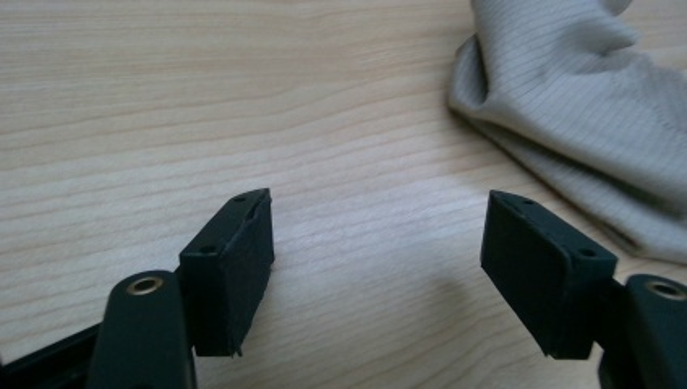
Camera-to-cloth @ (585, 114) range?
14.9 cm

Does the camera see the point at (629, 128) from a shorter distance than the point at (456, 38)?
yes

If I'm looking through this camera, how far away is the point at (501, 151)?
14.3 cm

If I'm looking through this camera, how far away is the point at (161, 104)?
13.5 cm

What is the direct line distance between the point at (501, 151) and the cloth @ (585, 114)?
4.3 cm

